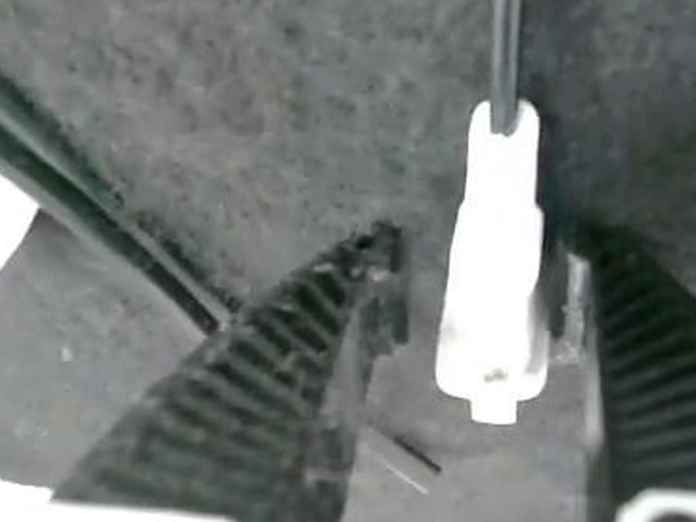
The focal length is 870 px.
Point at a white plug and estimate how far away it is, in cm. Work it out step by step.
Position in the image: (492, 356)
Endpoints: (450, 262), (540, 262)
Size in the image = 540 - 450 = 90 px
Actual size ≈ 1.2 cm
Distance = focal length * actual size / size in the image = 870 * 1.2 / 90 = 11.6 cm
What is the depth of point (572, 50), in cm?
9.8
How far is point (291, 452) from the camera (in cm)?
8.8
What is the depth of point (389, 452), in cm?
18.1
